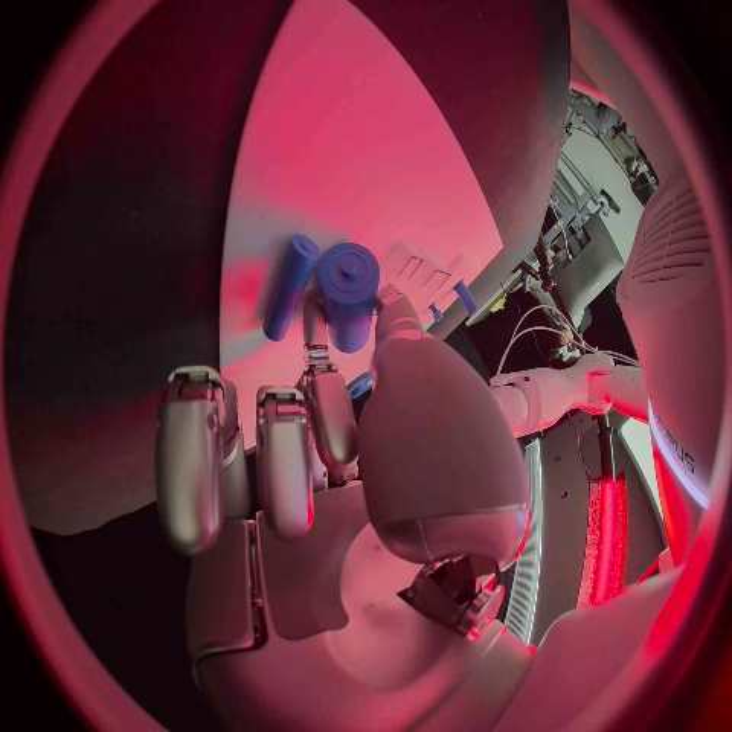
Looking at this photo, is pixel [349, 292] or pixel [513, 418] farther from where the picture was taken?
pixel [513, 418]
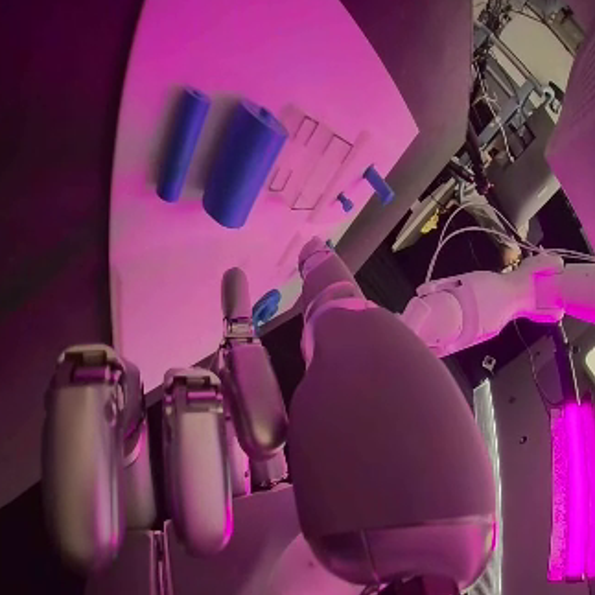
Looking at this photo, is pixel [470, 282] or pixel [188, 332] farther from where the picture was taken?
pixel [470, 282]
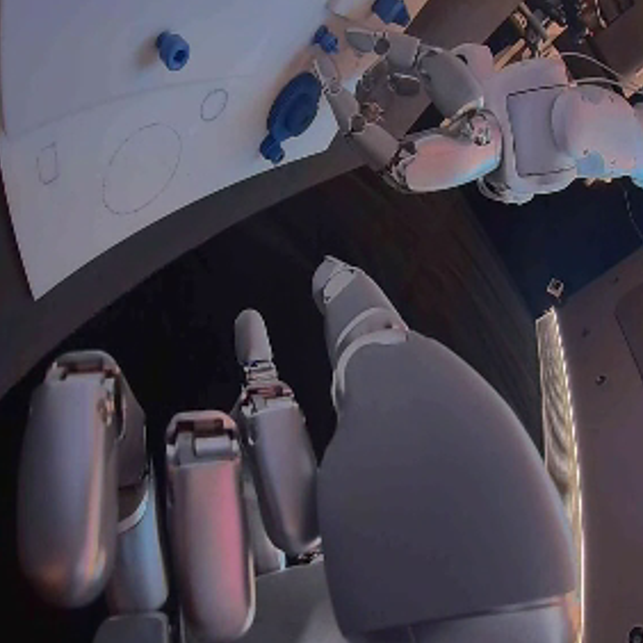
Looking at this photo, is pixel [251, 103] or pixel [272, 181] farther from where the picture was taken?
pixel [272, 181]
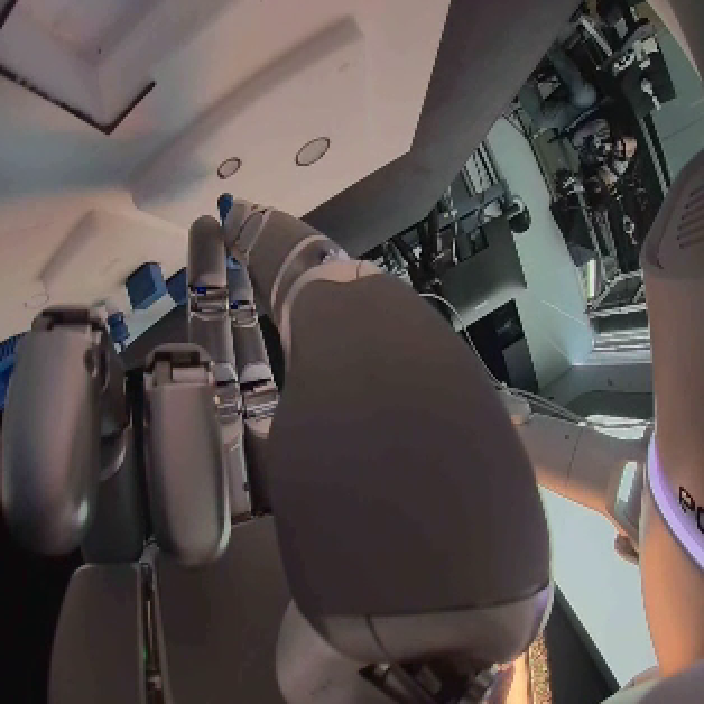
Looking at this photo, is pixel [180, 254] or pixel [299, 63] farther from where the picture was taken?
pixel [180, 254]
